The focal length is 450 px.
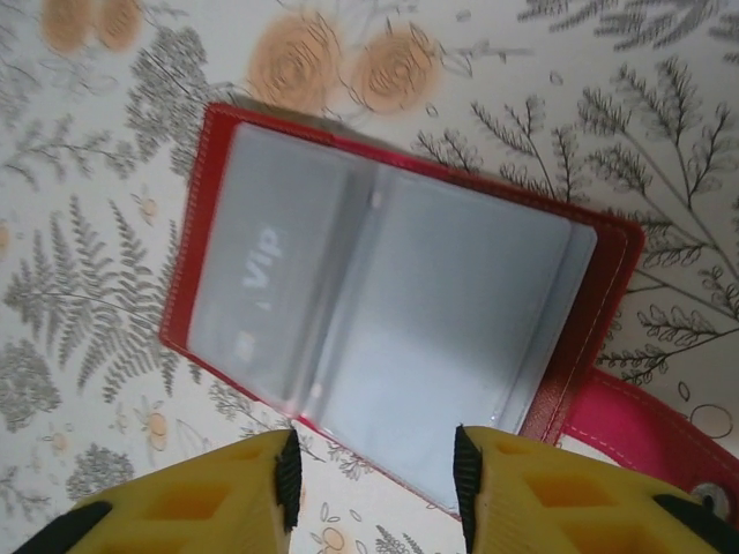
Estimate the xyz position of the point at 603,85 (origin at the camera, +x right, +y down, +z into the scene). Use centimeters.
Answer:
(6.4, -5.3, 12.5)

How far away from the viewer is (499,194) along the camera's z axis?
0.439 ft

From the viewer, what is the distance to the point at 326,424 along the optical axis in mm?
158

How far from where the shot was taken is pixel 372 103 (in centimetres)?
15.5

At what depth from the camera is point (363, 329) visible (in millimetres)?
151

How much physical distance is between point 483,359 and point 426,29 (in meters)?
0.107

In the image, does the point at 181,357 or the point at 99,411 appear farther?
the point at 99,411

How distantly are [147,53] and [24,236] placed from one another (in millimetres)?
129

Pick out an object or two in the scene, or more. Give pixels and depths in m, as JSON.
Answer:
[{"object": "card holder", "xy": [393, 312], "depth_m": 0.147}]

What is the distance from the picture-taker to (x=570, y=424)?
12.8 cm

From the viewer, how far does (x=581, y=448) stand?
12.9 centimetres

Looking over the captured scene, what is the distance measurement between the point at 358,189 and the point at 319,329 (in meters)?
0.050

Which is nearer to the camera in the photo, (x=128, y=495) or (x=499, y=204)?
(x=128, y=495)

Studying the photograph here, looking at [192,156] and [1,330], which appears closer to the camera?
[192,156]

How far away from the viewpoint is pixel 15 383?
10.14 inches

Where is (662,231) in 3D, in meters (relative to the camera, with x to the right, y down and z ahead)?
(0.078, -0.012, 0.120)

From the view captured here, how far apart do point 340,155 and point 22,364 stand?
0.233 meters

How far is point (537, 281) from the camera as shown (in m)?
0.125
